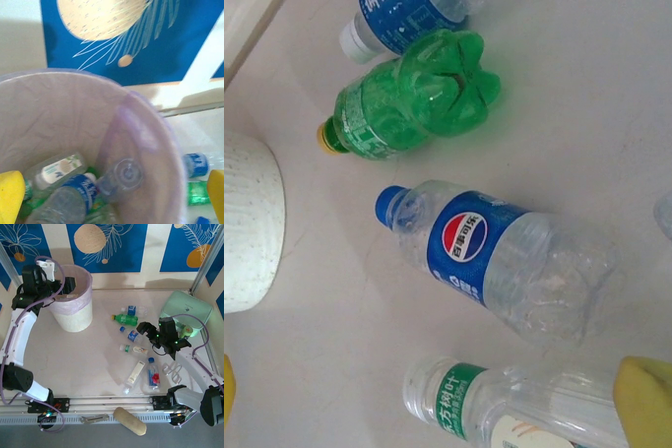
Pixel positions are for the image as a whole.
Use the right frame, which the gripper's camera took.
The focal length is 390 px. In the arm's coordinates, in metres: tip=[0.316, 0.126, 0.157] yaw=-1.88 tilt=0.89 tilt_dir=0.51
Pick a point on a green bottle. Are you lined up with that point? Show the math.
Green bottle: pixel (411, 98)
Where the gripper would land, going straight down: (577, 329)
Offset right in the picture ≈ -0.082 m
Offset up in the picture ≈ 0.123 m
Picture right, in the arm's axes = (cos(yaw), sin(yaw)) = (cos(-1.88), sin(-1.88)) = (-0.304, -0.953)
Picture up, in the arm's axes = (-sin(yaw), cos(yaw)) = (0.953, -0.304)
Move = offset right * picture right + offset up * picture up = -0.082 * (-0.304, -0.953) + 0.123 * (0.953, -0.304) = (0.142, 0.041) m
Target = tip + move = (0.316, 0.126) + (0.142, 0.041) = (0.458, 0.167) m
Length of the move = sqrt(0.142^2 + 0.041^2) = 0.148 m
Lined up (within 0.02 m)? 0.148 >= 0.02, so no
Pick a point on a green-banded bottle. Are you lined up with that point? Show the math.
Green-banded bottle: pixel (499, 413)
Where the gripper would land, going straight down: (577, 329)
Offset right in the picture ≈ -0.031 m
Offset up in the picture ≈ -0.039 m
Picture right, in the arm's axes = (cos(yaw), sin(yaw)) = (cos(-1.88), sin(-1.88)) = (-0.304, -0.953)
Picture up, in the arm's axes = (-sin(yaw), cos(yaw)) = (0.953, -0.304)
Move = offset right * picture right + offset up * picture up = -0.031 * (-0.304, -0.953) + (-0.039) * (0.953, -0.304) = (-0.028, 0.041) m
Target = tip + move = (0.316, 0.126) + (-0.028, 0.041) = (0.288, 0.167) m
Length of the move = sqrt((-0.028)^2 + 0.041^2) = 0.050 m
Lined up (within 0.02 m)? 0.050 >= 0.02, so no
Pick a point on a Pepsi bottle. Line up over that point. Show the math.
Pepsi bottle: pixel (499, 256)
Where the gripper would land, going straight down: (577, 329)
Offset right in the picture ≈ -0.029 m
Offset up in the picture ≈ 0.033 m
Picture right, in the arm's axes = (cos(yaw), sin(yaw)) = (cos(-1.88), sin(-1.88)) = (-0.304, -0.953)
Picture up, in the arm's axes = (-sin(yaw), cos(yaw)) = (0.953, -0.304)
Move = offset right * picture right + offset up * picture up = -0.029 * (-0.304, -0.953) + 0.033 * (0.953, -0.304) = (0.040, 0.018) m
Target = tip + move = (0.316, 0.126) + (0.040, 0.018) = (0.356, 0.144) m
Length of the move = sqrt(0.040^2 + 0.018^2) = 0.044 m
Lined up before the move (within 0.02 m)? 0.044 >= 0.02, so no
